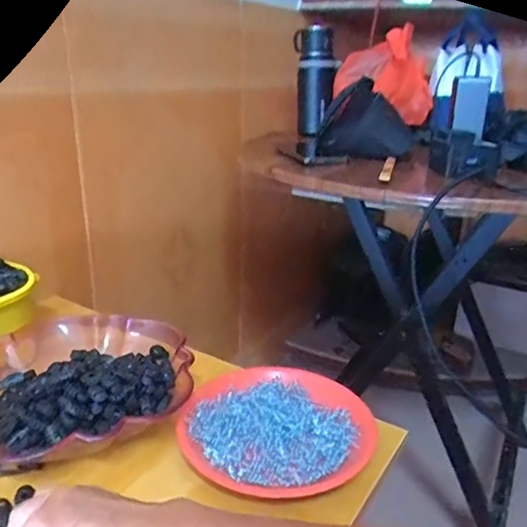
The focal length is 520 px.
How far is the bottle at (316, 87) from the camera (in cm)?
122.5
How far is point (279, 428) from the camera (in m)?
0.526
